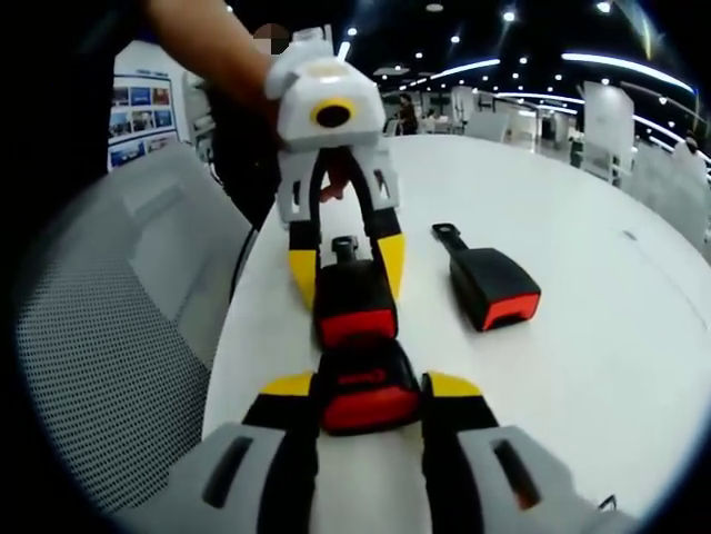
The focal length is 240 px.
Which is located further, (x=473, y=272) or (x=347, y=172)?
(x=347, y=172)

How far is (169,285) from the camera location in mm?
154

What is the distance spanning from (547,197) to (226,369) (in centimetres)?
55.1

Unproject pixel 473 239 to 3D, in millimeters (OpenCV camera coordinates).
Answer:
(121, -36, 238)

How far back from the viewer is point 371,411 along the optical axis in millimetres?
91

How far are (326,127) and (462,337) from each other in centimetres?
16.8

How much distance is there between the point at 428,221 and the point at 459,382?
22.6cm

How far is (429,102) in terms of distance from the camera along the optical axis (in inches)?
185.66

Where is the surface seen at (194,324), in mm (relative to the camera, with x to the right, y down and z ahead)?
(-154, 47, 169)

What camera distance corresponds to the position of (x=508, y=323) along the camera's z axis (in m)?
0.139

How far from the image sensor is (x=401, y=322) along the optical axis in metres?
0.161

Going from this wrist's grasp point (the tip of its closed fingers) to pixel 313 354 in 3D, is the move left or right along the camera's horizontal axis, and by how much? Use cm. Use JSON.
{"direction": "left", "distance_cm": 3.8}

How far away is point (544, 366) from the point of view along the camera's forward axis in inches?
4.28

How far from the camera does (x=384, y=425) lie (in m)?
0.092

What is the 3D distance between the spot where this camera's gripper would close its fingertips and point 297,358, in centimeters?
5.3

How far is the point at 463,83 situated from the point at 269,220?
651.0cm

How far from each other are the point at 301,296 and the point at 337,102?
0.504ft

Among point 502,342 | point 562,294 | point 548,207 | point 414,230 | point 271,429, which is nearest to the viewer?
point 271,429

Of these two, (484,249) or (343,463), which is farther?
(484,249)

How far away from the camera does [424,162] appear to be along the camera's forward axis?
0.588 metres

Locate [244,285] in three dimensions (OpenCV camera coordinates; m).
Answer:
(-0.123, 0.014, 0.219)

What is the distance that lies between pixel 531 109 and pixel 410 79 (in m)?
3.208

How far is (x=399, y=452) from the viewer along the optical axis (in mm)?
90

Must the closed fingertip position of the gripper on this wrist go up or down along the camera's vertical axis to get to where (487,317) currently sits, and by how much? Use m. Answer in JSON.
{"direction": "up", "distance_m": 0.033}

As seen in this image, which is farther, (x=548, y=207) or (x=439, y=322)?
(x=548, y=207)

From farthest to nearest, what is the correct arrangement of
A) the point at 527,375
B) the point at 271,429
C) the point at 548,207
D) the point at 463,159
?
the point at 463,159 > the point at 548,207 > the point at 527,375 > the point at 271,429

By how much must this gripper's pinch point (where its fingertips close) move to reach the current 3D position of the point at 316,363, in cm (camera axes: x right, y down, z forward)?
(-3.5, -0.3, 1.5)
